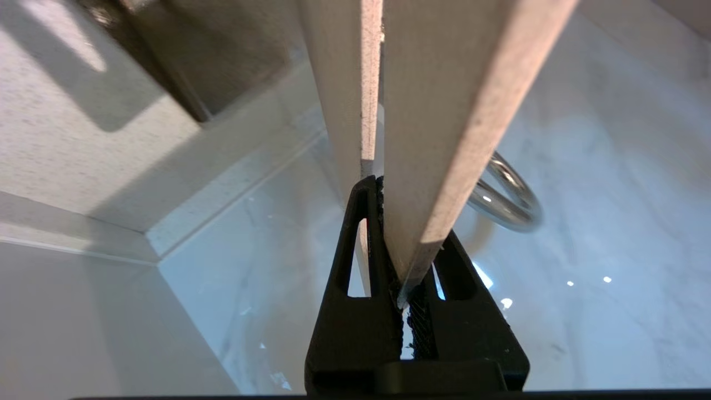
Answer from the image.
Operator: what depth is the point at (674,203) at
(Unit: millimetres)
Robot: 478
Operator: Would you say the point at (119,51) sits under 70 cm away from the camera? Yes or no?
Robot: yes
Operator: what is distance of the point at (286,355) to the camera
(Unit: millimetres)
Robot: 452
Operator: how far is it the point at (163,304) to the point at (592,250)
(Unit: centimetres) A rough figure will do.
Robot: 56
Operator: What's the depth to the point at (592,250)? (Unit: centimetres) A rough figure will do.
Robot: 47
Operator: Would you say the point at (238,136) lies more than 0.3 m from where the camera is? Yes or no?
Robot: yes
